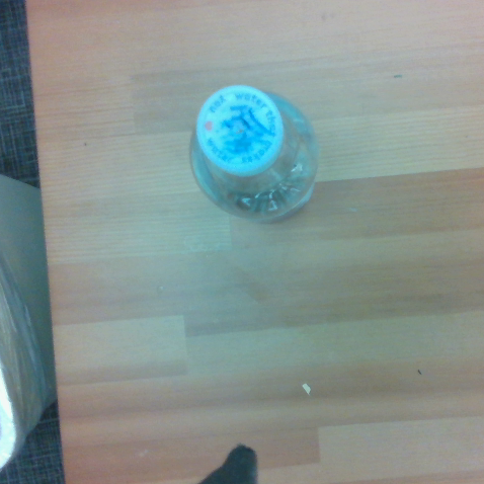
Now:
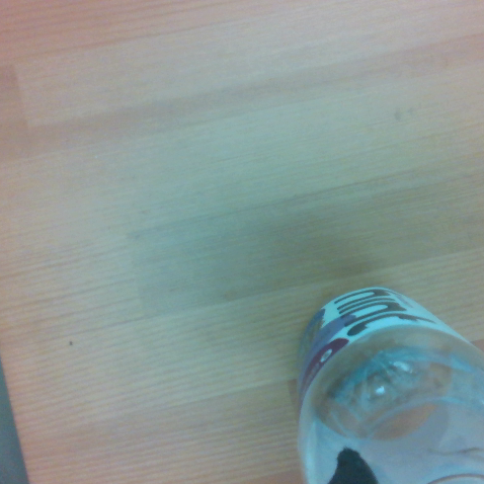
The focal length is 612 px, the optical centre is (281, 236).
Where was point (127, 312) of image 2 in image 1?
[124, 128]
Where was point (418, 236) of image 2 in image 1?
[327, 102]
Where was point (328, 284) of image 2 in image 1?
hidden
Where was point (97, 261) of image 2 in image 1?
[109, 92]
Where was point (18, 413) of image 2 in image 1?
[45, 186]
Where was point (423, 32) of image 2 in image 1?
out of view
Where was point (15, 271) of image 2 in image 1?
[55, 92]
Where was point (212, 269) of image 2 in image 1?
[184, 107]
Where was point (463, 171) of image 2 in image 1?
[363, 61]
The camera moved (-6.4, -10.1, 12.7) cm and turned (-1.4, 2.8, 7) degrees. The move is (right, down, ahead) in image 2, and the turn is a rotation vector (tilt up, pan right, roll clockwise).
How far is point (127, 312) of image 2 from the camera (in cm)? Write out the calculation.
In image 1: (124, 128)
Lens distortion: small
With the camera's turn undone = (124, 128) rotated by (1.4, -2.8, -7) degrees = (78, 133)
Parallax in y = 133 − 312 = -179 px
Pixels from centre = 133 − 236 = -103 px
Depth = (focal length × move down − pixels from centre × move ahead) / parallax = (612 × (-10.1) − (-103) × 12.7) / (-179) = (-6181.2 − (-1308.1)) / (-179) = -4873.1 / (-179) = 27.2 cm
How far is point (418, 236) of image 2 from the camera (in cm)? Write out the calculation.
In image 1: (327, 102)
Lens distortion: small
With the camera's turn undone = (327, 102) rotated by (1.4, -2.8, -7) degrees = (280, 84)
Parallax in y = 84 − 236 = -152 px
Pixels from centre = 84 − 236 = -152 px
Depth = (focal length × move down − pixels from centre × move ahead) / parallax = (612 × (-10.1) − (-152) × 12.7) / (-152) = (-6181.2 − (-1930.4)) / (-152) = -4250.8 / (-152) = 28.0 cm
